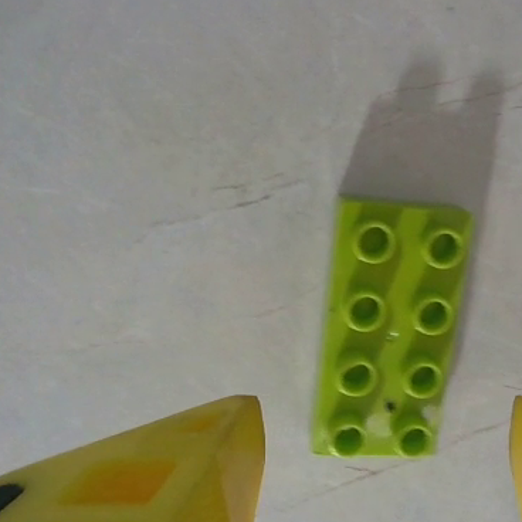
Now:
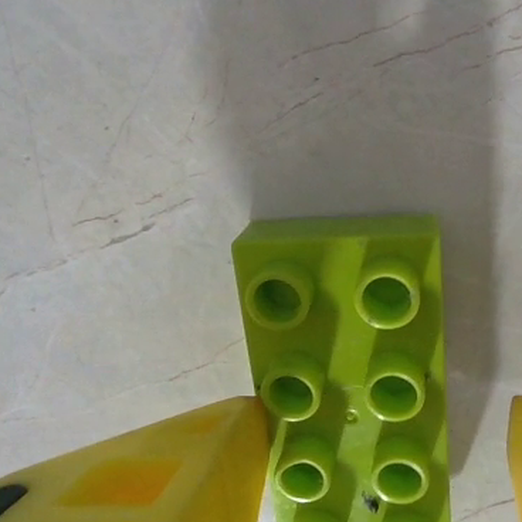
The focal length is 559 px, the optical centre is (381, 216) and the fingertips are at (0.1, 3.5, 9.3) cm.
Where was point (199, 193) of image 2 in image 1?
[308, 176]
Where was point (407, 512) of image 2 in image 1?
[419, 411]
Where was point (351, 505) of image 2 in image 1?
[371, 410]
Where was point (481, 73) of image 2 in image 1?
[501, 118]
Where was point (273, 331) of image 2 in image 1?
[367, 263]
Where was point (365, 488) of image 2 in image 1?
[387, 394]
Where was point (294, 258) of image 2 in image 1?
[381, 219]
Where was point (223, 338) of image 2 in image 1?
[303, 286]
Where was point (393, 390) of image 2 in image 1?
[431, 314]
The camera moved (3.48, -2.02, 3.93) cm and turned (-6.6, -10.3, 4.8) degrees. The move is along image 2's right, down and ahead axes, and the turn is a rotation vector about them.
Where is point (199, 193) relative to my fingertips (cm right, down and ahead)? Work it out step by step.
In image 1: (308, 176)
Lens distortion: small
With the camera's turn undone = (308, 176) rotated by (6.6, 10.3, -4.8) degrees = (403, 113)
Shift in x = 403 − 199 = 204 px
Pixels from centre = 403 − 381 = 22 px
Depth = (focal length × move right − pixels from centre × move ahead) / shift = (559 × 3.48 − 22 × 3.93) / 204 = (1945.32 − 86.46) / 204 = 1858.86 / 204 = 9.1 cm
Right of the camera = (x − centre x) × depth / focal length = (199 − 381) × 9.1 / 559 = -3.0 cm
Down from the camera = (y − centre y) × depth / focal length = (193 − 216) × 9.1 / 559 = -0.4 cm
From the fingertips = (right, down, depth) − fingertips = (-3.0, -0.4, 9.1) − (0.1, 3.5, 9.3) = (-3.1, -3.9, -0.2) cm
Would the fingertips close on that exact spot? no
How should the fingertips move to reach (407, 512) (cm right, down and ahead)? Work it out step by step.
In image 1: (419, 411)
Lens distortion: small
With the camera's turn undone = (419, 411) rotated by (6.6, 10.3, -4.8) degrees = (533, 338)
Shift in y = 338 − 512 = -174 px
Pixels from centre = 338 − 216 = 122 px
Depth = (focal length × move down − pixels from centre × move ahead) / shift = (559 × (-2.02) − 122 × 3.93) / (-174) = (-1129.18 − 479.46) / (-174) = -1608.64 / (-174) = 9.2 cm
Right of the camera = (x − centre x) × depth / focal length = (407 − 381) × 9.2 / 559 = 0.4 cm
Down from the camera = (y − centre y) × depth / focal length = (512 − 216) × 9.2 / 559 = 4.9 cm
From the fingertips = (right, down, depth) − fingertips = (0.4, 4.9, 9.2) − (0.1, 3.5, 9.3) = (0.3, 1.4, -0.1) cm
Would the fingertips close on that exact spot? maybe
